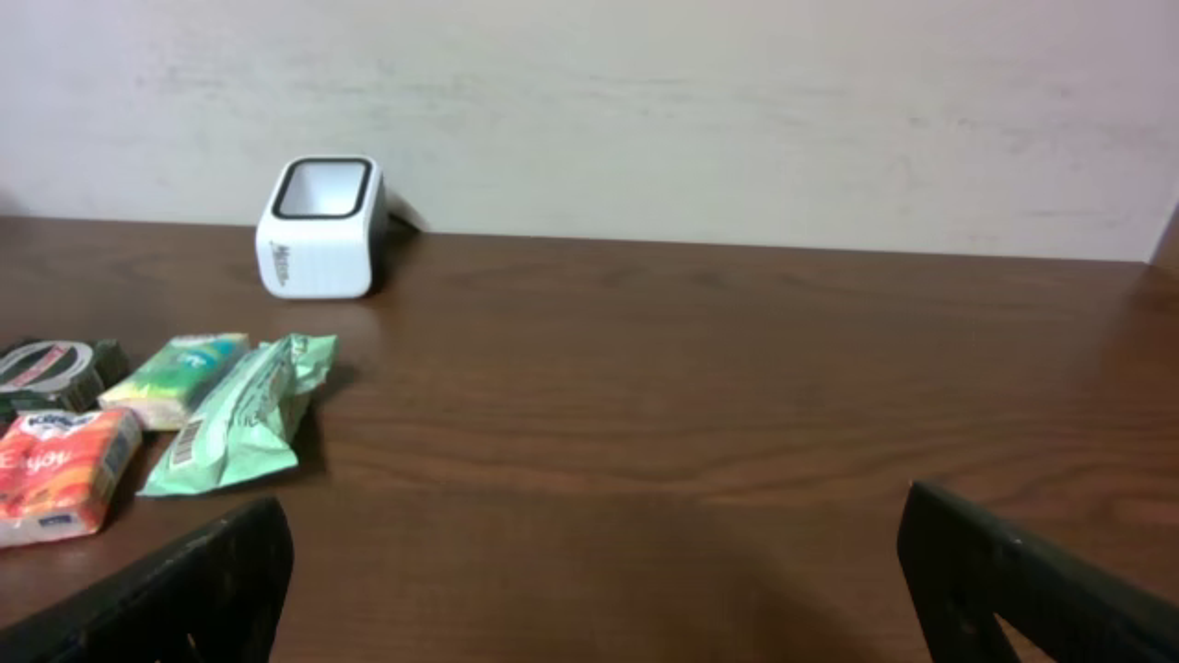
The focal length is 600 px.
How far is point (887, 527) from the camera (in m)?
0.303
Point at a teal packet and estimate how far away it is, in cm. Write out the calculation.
Position in the image: (231, 444)
Edges: (203, 492), (322, 337)
Apparent size = √((322 − 203)² + (492 − 337)²) = 195 px
True size ≈ 10.5 cm
Distance from the camera = focal length × true size / apparent size = 600 × 10.5 / 195 = 32.3 cm
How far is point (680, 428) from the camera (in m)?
0.366
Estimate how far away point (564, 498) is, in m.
0.316
